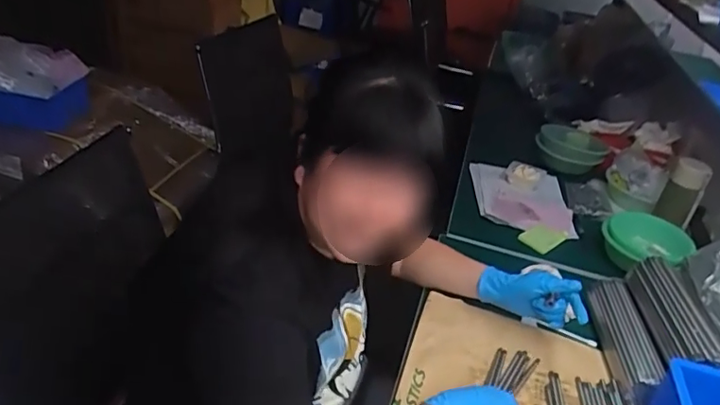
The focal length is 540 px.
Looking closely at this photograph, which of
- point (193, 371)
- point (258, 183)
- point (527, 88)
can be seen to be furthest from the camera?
point (527, 88)

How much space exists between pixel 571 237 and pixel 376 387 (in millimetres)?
554

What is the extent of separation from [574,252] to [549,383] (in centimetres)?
42.8

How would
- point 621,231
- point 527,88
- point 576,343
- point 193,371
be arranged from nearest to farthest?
1. point 576,343
2. point 193,371
3. point 621,231
4. point 527,88

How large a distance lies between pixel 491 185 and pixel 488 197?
0.07 meters

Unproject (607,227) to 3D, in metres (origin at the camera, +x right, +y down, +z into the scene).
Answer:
(0.528, 0.053, 1.158)

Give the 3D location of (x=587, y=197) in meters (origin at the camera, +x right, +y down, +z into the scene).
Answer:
(0.600, -0.014, 1.431)

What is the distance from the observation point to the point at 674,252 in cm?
115.1

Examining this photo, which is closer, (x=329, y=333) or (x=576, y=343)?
(x=329, y=333)

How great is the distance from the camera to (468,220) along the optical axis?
1211mm

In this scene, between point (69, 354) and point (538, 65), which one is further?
point (538, 65)

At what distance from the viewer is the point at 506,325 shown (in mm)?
935

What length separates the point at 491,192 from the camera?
51.85 inches

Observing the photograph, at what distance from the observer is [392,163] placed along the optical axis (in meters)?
0.62

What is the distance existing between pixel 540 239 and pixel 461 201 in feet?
0.67

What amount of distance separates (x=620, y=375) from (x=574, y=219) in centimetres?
48.4

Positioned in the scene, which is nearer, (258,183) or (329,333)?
(329,333)

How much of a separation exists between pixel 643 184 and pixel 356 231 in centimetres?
97.1

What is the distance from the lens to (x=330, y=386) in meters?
0.83

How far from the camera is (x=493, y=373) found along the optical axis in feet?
2.80

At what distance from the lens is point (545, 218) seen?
1315mm

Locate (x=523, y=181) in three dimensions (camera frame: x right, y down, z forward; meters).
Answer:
(0.422, -0.055, 1.397)

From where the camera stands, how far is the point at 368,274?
101.0cm
